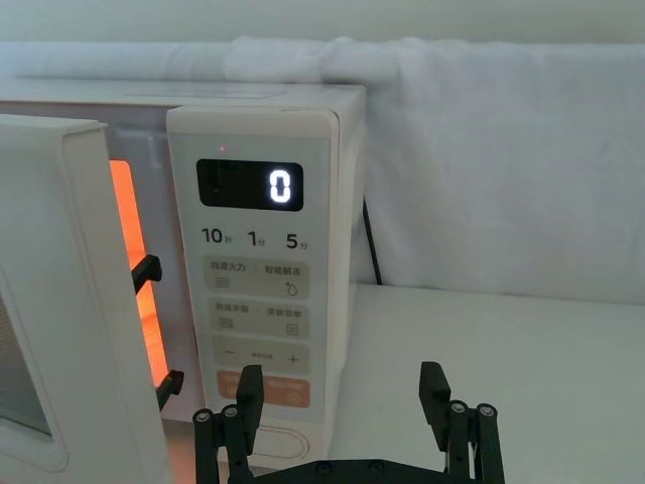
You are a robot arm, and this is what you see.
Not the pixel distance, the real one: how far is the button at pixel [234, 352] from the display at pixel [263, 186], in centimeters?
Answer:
10.4 cm
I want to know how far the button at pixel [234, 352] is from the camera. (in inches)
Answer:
9.2 in
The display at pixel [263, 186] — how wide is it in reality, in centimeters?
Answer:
2.3 cm
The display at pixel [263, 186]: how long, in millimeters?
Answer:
52 mm
